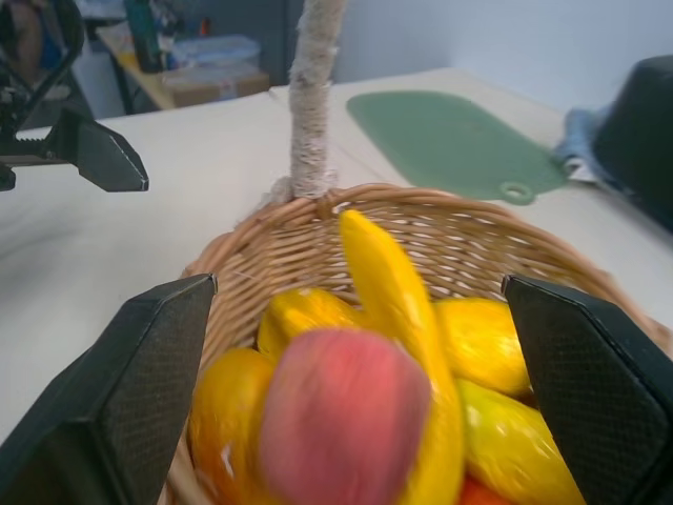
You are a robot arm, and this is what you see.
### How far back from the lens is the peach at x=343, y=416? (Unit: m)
0.130 metres

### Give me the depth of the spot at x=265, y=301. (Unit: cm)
22.4 centimetres

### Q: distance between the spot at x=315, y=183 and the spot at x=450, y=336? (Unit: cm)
10.2 centimetres

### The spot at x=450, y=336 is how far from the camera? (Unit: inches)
8.2 inches

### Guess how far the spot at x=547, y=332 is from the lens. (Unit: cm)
8.3 centimetres

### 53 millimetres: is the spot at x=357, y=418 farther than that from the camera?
yep

